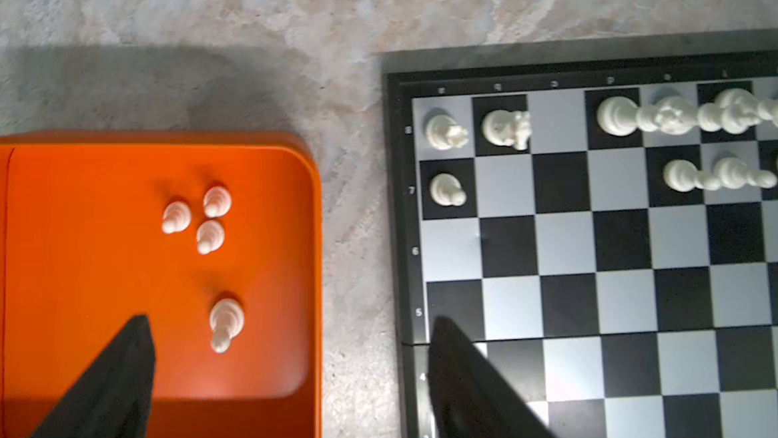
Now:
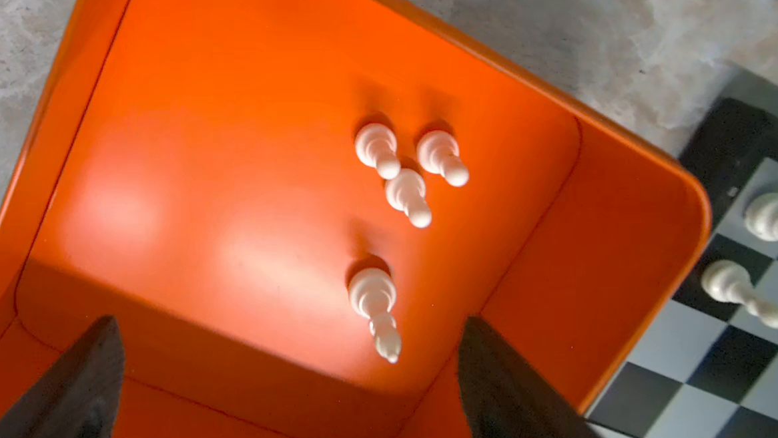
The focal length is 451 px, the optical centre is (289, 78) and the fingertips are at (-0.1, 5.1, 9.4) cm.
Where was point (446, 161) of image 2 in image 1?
[216, 202]
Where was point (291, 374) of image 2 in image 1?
[208, 409]
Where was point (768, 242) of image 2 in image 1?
[459, 148]
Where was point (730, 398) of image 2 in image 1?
[527, 273]
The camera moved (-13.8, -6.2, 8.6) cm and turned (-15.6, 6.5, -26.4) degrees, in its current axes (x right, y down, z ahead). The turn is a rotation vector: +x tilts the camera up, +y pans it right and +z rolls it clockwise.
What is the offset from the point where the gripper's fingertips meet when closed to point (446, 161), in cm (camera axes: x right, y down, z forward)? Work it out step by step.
Match in image 1: (216, 202)
Lens distortion: small
Corrected for the turn = (216, 202) rotated by (15.6, -6.5, 26.4) degrees = (146, 25)
Shift in x = 146 − 446 = -300 px
Pixels from centre = 146 − 289 = -143 px
Depth = (focal length × move right − pixels from centre × move ahead) / shift = (451 × (-13.8) − (-143) × 8.6) / (-300) = (-6223.8 − (-1229.8)) / (-300) = -4994 / (-300) = 16.6 cm
Right of the camera ≈ 5.8 cm
Down from the camera ≈ 2.8 cm
Offset = (right, down, depth) − fingertips = (5.8, 2.8, 16.6) − (-0.1, 5.1, 9.4) = (5.9, -2.3, 7.2) cm
Between the fingers? no
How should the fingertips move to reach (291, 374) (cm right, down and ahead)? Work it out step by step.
Match in image 1: (208, 409)
Lens distortion: small
Corrected for the turn = (208, 409) rotated by (15.6, -6.5, 26.4) degrees = (68, 189)
Shift in x = 68 − 291 = -223 px
Pixels from centre = 68 − 289 = -221 px
Depth = (focal length × move right − pixels from centre × move ahead) / shift = (451 × (-13.8) − (-221) × 8.6) / (-223) = (-6223.8 − (-1900.6)) / (-223) = -4323.2 / (-223) = 19.4 cm
Right of the camera ≈ 0.1 cm
Down from the camera ≈ 11.9 cm
Offset = (right, down, depth) − fingertips = (0.1, 11.9, 19.4) − (-0.1, 5.1, 9.4) = (0.2, 6.8, 10.0) cm
Between the fingers? no
